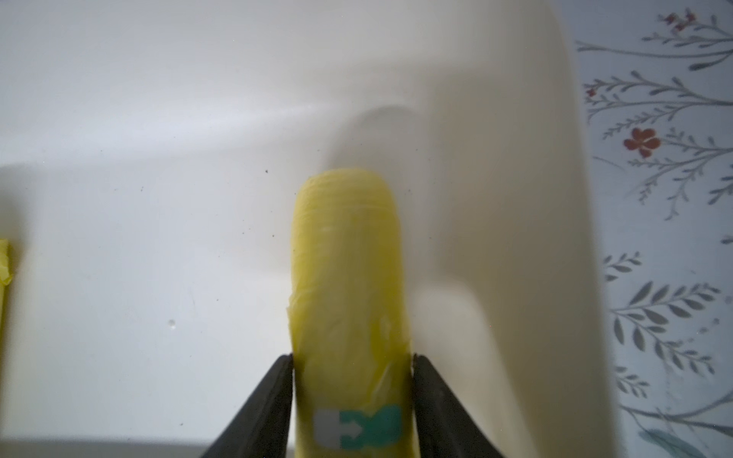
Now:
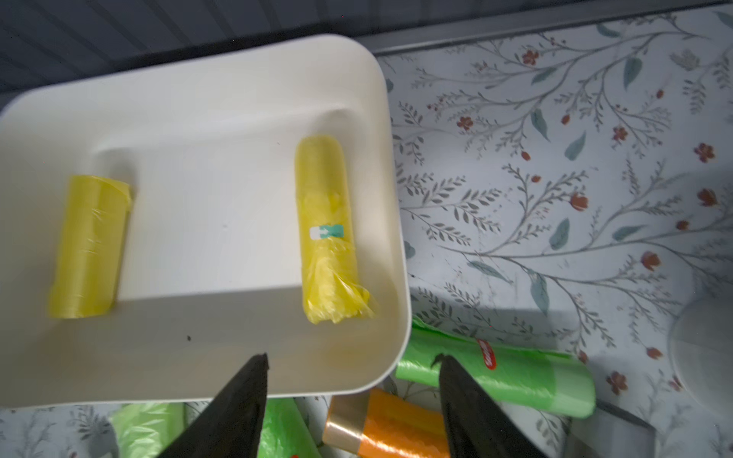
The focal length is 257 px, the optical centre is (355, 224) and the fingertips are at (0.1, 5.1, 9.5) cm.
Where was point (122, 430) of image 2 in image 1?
out of view
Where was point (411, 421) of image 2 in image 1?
out of view
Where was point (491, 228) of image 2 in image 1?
[695, 366]
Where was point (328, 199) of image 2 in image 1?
[368, 342]
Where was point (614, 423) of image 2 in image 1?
out of view
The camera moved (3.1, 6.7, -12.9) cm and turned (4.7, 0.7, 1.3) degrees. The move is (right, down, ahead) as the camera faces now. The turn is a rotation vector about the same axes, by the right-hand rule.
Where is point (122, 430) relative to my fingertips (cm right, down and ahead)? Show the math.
In image 1: out of view, so can't triangulate
Estimated depth ≈ 21.8 cm
Right of the camera ≈ -19.7 cm
Down from the camera ≈ 16.4 cm
From the fingertips = (right, down, depth) - fingertips = (-19.7, 16.4, 21.8) - (0.1, 5.1, 9.5) = (-19.8, 11.3, 12.3) cm
Between the fingers? no
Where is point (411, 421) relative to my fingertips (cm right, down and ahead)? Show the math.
In image 1: out of view, so can't triangulate
Estimated depth ≈ 20.7 cm
Right of the camera ≈ 4.6 cm
Down from the camera ≈ 14.8 cm
From the fingertips = (right, down, depth) - fingertips = (4.6, 14.8, 20.7) - (0.1, 5.1, 9.5) = (4.5, 9.7, 11.2) cm
Between the fingers? no
